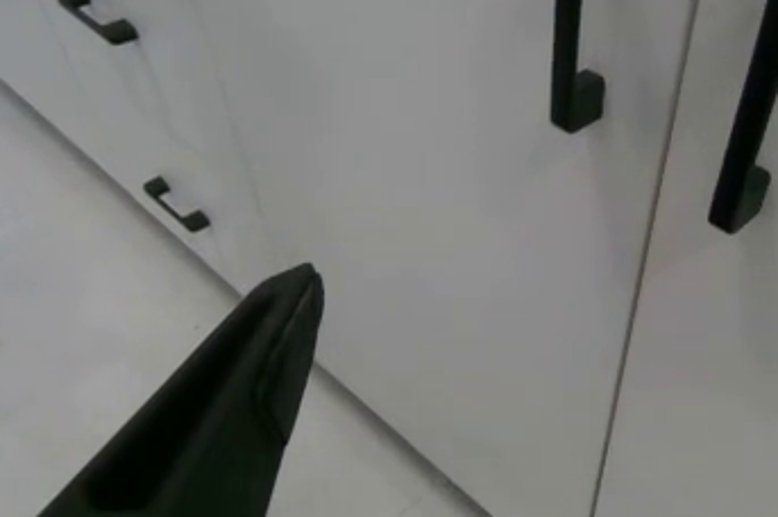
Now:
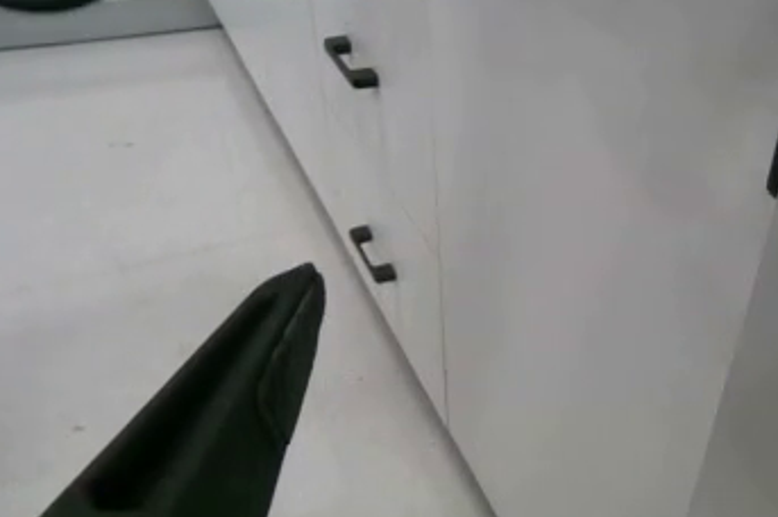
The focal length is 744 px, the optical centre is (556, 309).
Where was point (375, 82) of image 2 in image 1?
[134, 35]
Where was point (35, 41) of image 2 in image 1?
out of view
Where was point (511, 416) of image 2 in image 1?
[369, 324]
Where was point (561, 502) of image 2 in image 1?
[435, 383]
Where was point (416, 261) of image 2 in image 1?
[229, 204]
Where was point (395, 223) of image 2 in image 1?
[193, 169]
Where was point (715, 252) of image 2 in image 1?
[524, 166]
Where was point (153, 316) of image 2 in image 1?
out of view
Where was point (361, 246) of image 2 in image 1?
[161, 198]
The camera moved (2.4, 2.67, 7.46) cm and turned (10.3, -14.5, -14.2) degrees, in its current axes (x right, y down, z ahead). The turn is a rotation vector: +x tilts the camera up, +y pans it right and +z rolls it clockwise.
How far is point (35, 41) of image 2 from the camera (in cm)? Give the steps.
Same point in image 1: out of view, so can't triangulate
Depth ≈ 164.4 cm
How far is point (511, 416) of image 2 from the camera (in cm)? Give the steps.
Same point in image 1: (369, 324)
Lens distortion: small
Without the rotation = (369, 324) rotated by (-10.3, 14.5, 14.2) degrees = (544, 434)
Parallax in x = 544 - 511 = 33 px
Pixels from centre = 544 - 556 = -12 px
Depth = (focal length * move right - pixels from centre * move ahead) / parallax = (744 * 2.4 - (-12) * 7.46) / 33 = (1785.6 - (-89.52)) / 33 = 1875.12 / 33 = 56.8 cm
